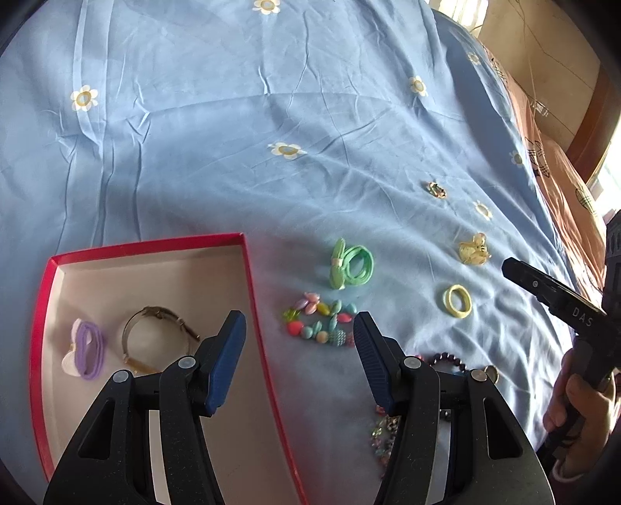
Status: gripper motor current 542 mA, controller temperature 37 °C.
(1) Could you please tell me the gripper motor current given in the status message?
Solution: The gripper motor current is 542 mA.
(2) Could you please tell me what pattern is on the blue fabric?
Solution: The blue fabric has scattered white daisy-like flowers with yellowish centres.
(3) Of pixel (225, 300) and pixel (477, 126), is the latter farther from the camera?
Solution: Yes.
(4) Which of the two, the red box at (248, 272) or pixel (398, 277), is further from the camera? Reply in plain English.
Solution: That would be pixel (398, 277).
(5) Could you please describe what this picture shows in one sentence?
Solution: Black gripper jaws are held over a cloth-covered surface with an open tray and several small accessories, while a person's hand holds another black device at the right.
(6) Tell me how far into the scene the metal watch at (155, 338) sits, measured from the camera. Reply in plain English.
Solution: The metal watch at (155, 338) sits about 15.1 cm away.
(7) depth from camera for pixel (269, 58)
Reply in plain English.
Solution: 27.6 cm, roughly.
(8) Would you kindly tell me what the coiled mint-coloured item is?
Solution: A hair tie
